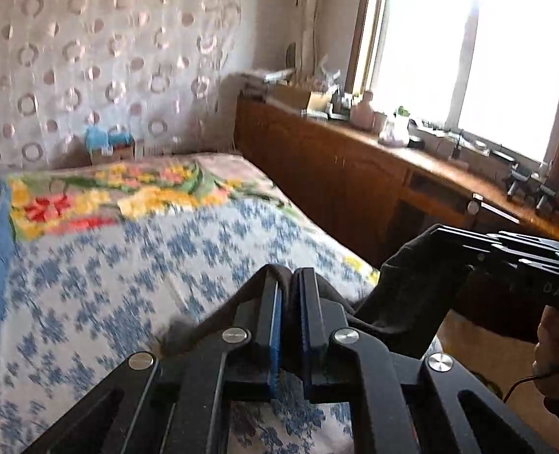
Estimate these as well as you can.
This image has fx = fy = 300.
- d(point column 100, row 188, the dark grey soft fabric pants located at column 401, row 291): 1.253 m.
- nearer to lens (point column 397, row 49 / the dark grey soft fabric pants located at column 401, row 291): The dark grey soft fabric pants located at column 401, row 291.
- point column 160, row 154 depth: 2.063 m.
- distance from camera to point column 154, row 220: 0.524 m.
- point column 100, row 188/point column 468, row 35 farther from lens: Point column 468, row 35.
- depth to point column 88, row 113: 1.612 m.
- estimated 3D distance, point column 154, row 220 to point column 536, row 198: 1.555 m.
- line length point column 468, row 35 to point column 160, row 154: 2.216 m.
